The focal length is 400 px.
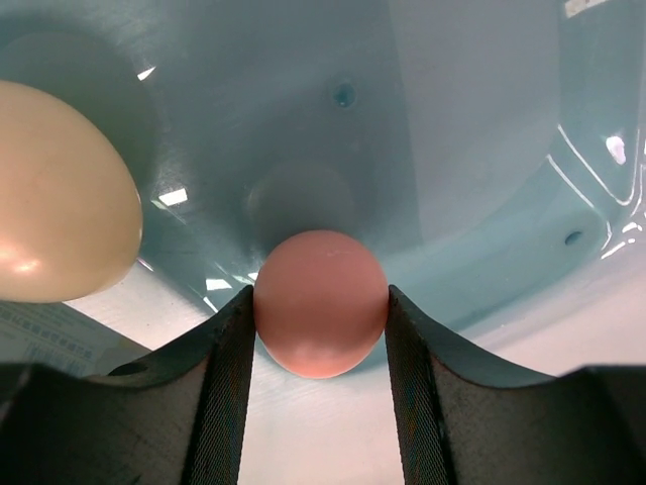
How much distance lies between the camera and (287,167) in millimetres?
132

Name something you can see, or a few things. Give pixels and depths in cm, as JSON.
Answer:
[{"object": "cream egg", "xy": [56, 192], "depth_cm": 8.6}, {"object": "teal tub", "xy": [485, 121], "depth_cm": 13.4}, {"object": "pink-orange round fruit", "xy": [321, 265], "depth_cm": 12.4}]

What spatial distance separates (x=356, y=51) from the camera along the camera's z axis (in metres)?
0.113

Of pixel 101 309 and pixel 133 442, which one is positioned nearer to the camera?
pixel 133 442

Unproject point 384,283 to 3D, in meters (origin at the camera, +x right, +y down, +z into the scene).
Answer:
(0.021, 0.015, 0.133)

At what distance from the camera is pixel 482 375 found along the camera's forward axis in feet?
0.215

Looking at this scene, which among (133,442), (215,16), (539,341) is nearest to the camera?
(133,442)

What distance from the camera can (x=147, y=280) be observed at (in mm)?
151

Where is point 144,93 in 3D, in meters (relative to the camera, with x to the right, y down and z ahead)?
(-0.050, -0.041, 0.111)

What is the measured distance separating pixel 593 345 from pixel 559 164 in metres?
0.157

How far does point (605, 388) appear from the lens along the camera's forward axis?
0.036 metres

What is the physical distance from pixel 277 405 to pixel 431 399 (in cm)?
16.3

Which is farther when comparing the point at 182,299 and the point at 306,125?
the point at 182,299

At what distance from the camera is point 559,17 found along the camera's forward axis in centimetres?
11.7

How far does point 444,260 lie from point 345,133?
0.253ft

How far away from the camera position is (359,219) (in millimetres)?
151

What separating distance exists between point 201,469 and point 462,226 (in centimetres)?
12.8

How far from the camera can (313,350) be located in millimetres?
122
